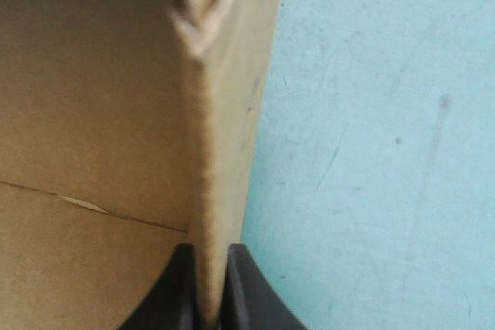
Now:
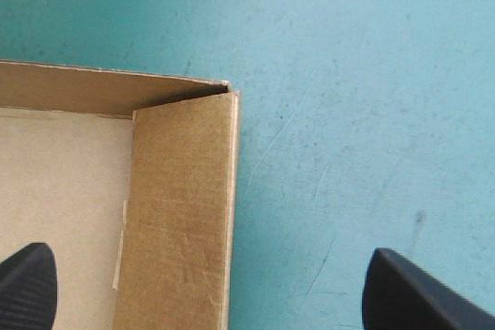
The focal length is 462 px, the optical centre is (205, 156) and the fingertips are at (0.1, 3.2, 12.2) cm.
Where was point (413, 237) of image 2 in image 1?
[439, 123]
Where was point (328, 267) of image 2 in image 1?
[340, 160]
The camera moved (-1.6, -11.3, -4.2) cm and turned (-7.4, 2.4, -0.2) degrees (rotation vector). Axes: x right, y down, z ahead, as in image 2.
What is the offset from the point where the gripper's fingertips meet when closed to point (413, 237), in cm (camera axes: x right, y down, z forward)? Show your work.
Match in image 1: (439, 123)
Lens distortion: small
Without the rotation = (439, 123) rotated by (7.4, -2.4, 0.2) degrees = (419, 64)
Shift in y = 64 − 237 = -173 px
Pixels from centre = 64 − 156 = -92 px
Depth = (focal length × move down − pixels from centre × move ahead) ÷ shift = (462 × (-11.3) − (-92) × (-4.2)) ÷ (-173) = (-5220.6 − 386.4) ÷ (-173) = -5607 ÷ (-173) = 32.4 cm
Right of the camera ≈ 14.4 cm
Down from the camera ≈ 5.6 cm
From the fingertips = (right, down, depth) − fingertips = (14.4, 5.6, 32.4) − (0.1, 3.2, 12.2) = (14.3, 2.4, 20.2) cm
Between the fingers? no
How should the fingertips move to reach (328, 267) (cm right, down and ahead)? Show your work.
Match in image 1: (340, 160)
Lens distortion: small
Without the rotation = (340, 160) rotated by (7.4, -2.4, 0.2) degrees = (320, 101)
Shift in y = 101 − 267 = -166 px
Pixels from centre = 101 − 156 = -55 px
Depth = (focal length × move down − pixels from centre × move ahead) ÷ shift = (462 × (-11.3) − (-55) × (-4.2)) ÷ (-166) = (-5220.6 − 231) ÷ (-166) = -5451.6 ÷ (-166) = 32.8 cm
Right of the camera = (x − centre x) × depth ÷ focal length = (328 − 205) × 32.8 ÷ 462 = 8.7 cm
Down from the camera = (y − centre y) × depth ÷ focal length = (267 − 156) × 32.8 ÷ 462 = 7.9 cm
From the fingertips = (right, down, depth) − fingertips = (8.7, 7.9, 32.8) − (0.1, 3.2, 12.2) = (8.6, 4.7, 20.6) cm
Between the fingers? no
